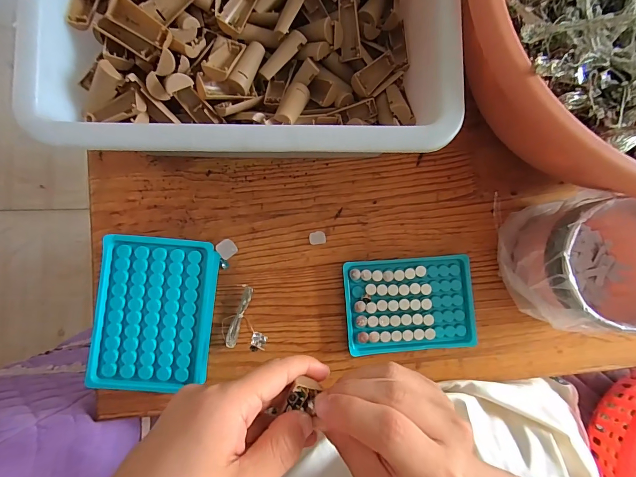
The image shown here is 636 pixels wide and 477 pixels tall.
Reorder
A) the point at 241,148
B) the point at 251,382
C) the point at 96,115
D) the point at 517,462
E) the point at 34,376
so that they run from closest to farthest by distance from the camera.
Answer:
1. the point at 251,382
2. the point at 241,148
3. the point at 96,115
4. the point at 517,462
5. the point at 34,376

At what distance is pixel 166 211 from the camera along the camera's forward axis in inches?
14.30

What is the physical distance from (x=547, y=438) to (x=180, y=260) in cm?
39.0

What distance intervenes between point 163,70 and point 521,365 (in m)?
0.45

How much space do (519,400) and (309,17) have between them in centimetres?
42.9

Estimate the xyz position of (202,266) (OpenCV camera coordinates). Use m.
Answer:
(-0.105, 0.026, 0.310)

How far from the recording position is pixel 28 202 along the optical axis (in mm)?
884

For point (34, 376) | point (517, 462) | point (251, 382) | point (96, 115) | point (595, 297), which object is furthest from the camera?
point (34, 376)

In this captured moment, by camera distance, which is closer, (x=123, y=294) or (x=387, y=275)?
(x=123, y=294)

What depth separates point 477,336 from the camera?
36.4 centimetres

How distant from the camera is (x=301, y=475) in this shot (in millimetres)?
272

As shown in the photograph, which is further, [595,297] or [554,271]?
[595,297]

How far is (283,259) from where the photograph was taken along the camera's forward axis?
0.36 m

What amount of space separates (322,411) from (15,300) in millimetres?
1030

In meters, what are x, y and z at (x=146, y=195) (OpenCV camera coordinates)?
(-0.182, -0.046, 0.363)

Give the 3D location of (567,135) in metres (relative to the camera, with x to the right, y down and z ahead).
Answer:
(0.176, -0.073, 0.241)

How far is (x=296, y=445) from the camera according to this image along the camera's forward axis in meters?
0.17

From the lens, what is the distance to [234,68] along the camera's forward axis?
0.917ft

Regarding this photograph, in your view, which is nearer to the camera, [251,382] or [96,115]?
[251,382]

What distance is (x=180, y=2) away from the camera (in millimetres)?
285

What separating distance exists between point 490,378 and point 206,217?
1.153 feet

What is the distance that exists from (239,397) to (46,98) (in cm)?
25.8

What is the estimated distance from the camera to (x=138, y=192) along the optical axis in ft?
1.19
